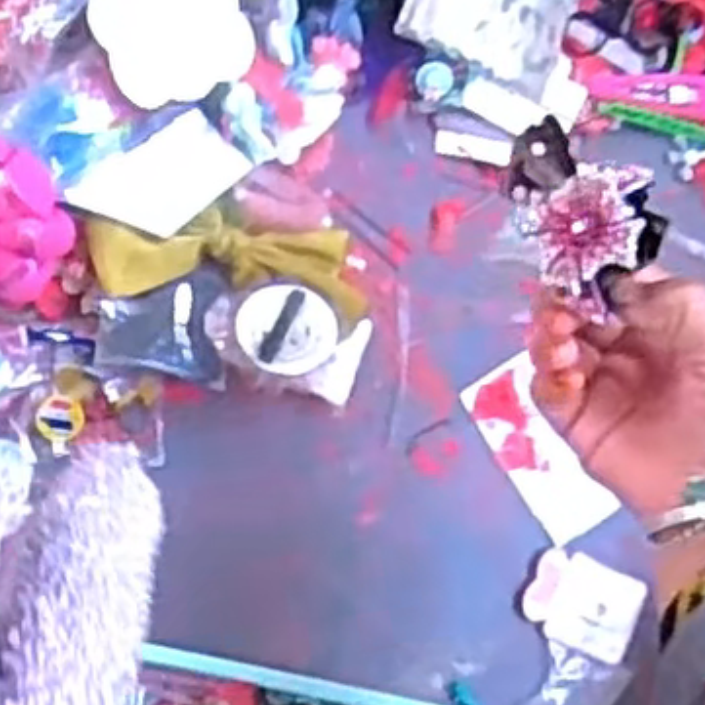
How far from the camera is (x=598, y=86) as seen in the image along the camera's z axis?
0.743m

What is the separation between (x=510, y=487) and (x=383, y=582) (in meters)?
0.089

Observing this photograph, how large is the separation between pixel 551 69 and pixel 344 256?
6.47 inches

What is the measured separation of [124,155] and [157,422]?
14.0 centimetres

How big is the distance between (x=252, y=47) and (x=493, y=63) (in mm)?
134

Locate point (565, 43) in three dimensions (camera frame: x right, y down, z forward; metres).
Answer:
(0.118, -0.173, 0.742)

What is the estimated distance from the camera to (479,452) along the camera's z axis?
2.343ft

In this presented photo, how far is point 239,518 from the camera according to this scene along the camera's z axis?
68.2 cm

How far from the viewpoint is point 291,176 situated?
2.265 ft

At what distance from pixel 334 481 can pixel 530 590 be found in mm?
125

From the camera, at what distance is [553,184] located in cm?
47.4

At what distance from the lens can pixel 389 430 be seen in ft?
2.312

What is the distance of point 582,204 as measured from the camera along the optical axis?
17.92 inches

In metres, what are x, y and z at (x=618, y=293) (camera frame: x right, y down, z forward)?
(0.096, -0.021, 0.477)

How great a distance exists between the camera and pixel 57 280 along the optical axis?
65.2 centimetres

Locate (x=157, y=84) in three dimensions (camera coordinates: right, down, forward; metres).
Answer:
(-0.099, -0.134, 0.643)

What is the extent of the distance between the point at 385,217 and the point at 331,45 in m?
0.098

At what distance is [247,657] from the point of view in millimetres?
676
